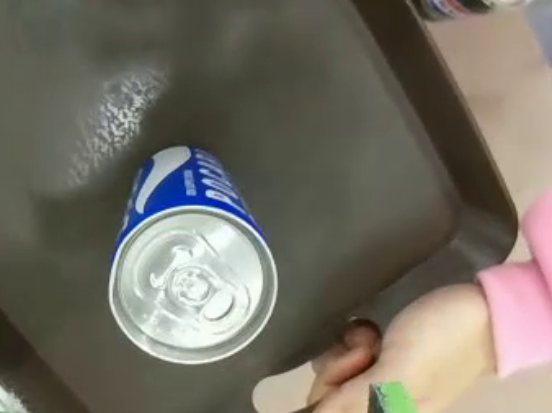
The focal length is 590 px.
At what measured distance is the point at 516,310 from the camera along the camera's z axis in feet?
0.98

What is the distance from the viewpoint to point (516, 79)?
0.54m

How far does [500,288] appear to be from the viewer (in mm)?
303

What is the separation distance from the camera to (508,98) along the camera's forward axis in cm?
54.2

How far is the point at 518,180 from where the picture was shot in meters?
0.56

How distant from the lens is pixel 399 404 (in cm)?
12.5
